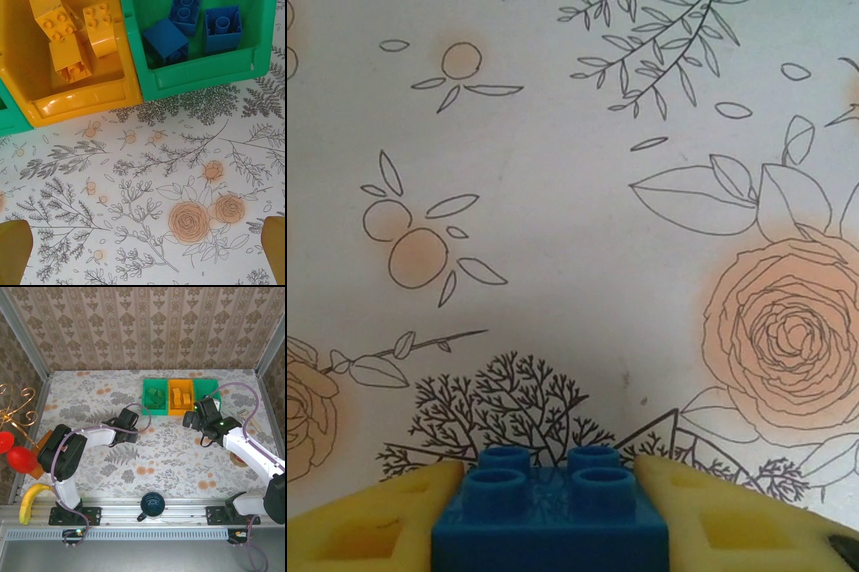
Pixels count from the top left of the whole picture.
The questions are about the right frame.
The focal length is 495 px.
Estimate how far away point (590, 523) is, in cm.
6.8
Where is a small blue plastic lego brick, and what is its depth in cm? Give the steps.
Location: (549, 551)
Opposite edges: (435, 526), (665, 526)
Apparent span = 665 - 435 = 230 px
Physical span ≈ 3.2 cm
Depth = focal length * physical span / apparent span = 495 * 3.2 / 230 = 6.9 cm
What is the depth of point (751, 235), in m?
0.10
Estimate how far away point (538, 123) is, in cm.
10.1
